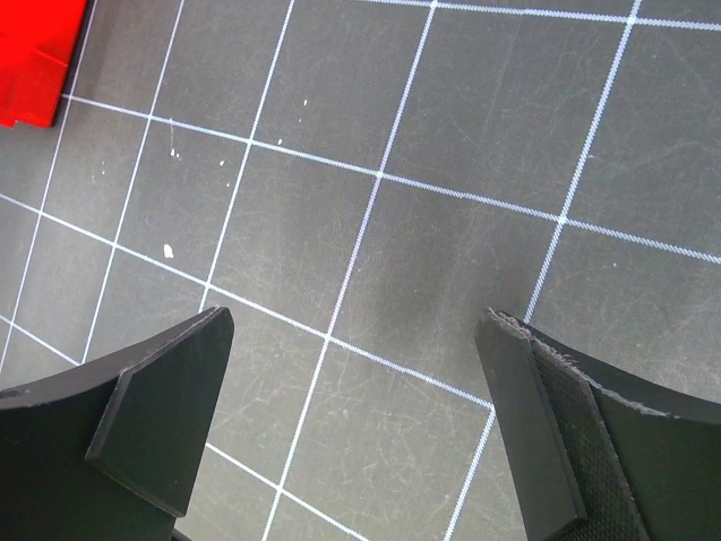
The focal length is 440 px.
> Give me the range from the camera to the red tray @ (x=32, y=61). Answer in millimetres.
It's 363 mm away.
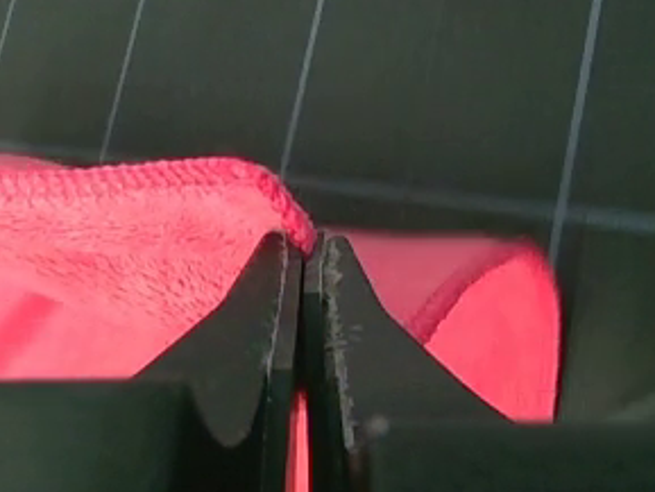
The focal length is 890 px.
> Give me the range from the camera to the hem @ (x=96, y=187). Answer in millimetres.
It's 150 mm away.
